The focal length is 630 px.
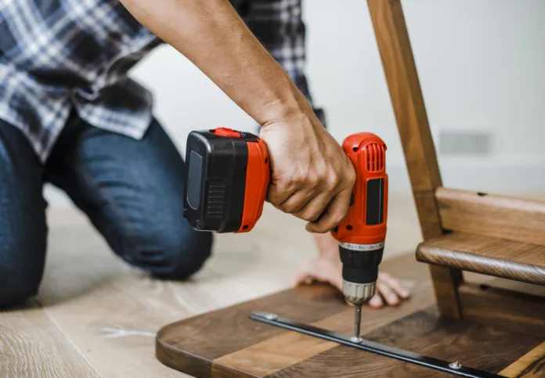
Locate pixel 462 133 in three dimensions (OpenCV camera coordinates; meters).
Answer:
(0.82, -0.24, 2.72)

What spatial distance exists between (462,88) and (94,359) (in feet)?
6.87

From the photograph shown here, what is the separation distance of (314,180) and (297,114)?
0.09m

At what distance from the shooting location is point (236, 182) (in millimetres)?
828

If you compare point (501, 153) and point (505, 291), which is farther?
point (501, 153)

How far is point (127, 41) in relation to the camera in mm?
1318

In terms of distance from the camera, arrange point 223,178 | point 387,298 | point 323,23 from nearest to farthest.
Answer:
point 223,178 → point 387,298 → point 323,23

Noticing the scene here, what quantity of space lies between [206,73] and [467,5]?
78.9 inches

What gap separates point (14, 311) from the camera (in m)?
1.25

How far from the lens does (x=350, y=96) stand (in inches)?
101

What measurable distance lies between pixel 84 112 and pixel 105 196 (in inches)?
7.8

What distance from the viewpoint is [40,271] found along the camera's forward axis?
4.24ft

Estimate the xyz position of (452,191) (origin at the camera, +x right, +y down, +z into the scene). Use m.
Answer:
(0.29, 0.00, 1.02)

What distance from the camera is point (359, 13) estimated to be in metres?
2.46

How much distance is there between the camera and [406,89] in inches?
39.5

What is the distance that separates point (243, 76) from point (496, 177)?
2.18 meters

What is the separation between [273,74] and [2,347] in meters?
0.65

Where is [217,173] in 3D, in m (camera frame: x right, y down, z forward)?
(-0.07, -0.02, 0.82)

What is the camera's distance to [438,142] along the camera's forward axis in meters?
2.73

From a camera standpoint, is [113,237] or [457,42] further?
[457,42]

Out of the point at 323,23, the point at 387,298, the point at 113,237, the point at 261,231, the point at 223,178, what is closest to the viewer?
the point at 223,178

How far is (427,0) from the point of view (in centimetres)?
251
